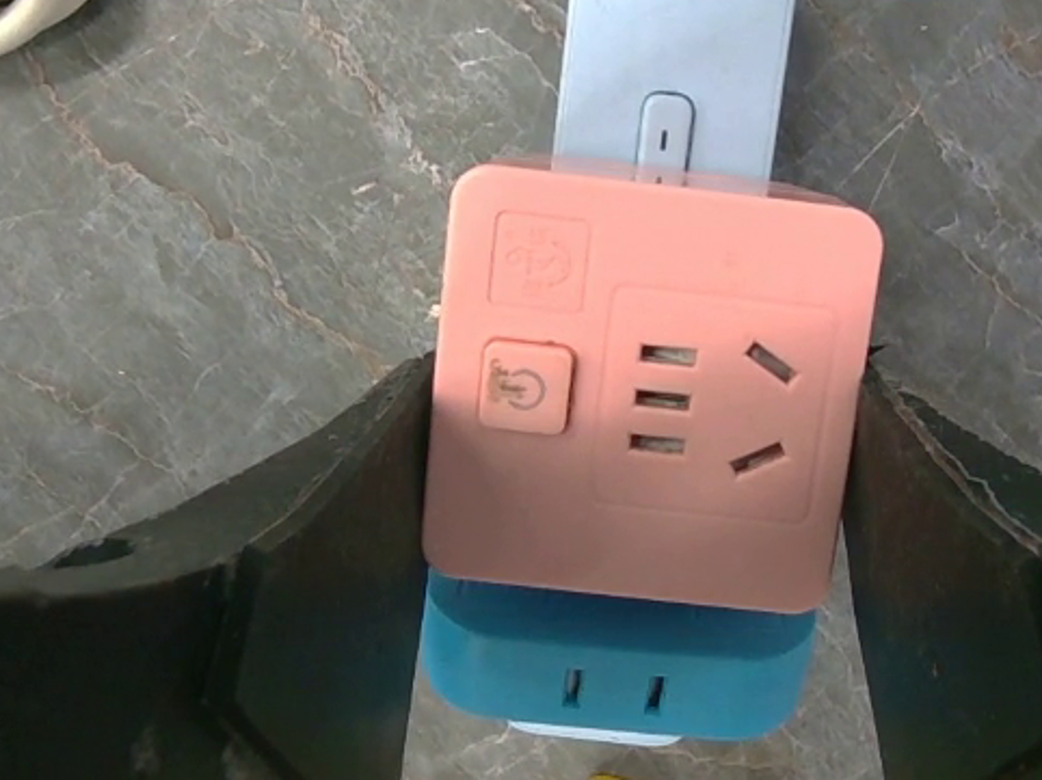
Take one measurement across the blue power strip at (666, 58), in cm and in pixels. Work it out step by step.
True span ≈ 4.3 cm
Edge pixels: (565, 46), (784, 72)
Apparent span = sqrt((784 - 565)^2 + (72 - 46)^2) = 221 px
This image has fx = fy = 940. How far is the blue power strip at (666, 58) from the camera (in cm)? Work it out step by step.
Distance = focal length * true span / apparent span = 940 * 4.3 / 221 = 18.3 cm
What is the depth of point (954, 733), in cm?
8.8
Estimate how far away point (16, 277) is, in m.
0.219
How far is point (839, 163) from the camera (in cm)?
21.3
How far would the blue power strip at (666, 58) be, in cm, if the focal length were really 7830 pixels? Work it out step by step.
Distance = focal length * true span / apparent span = 7830 * 4.3 / 221 = 152.3 cm
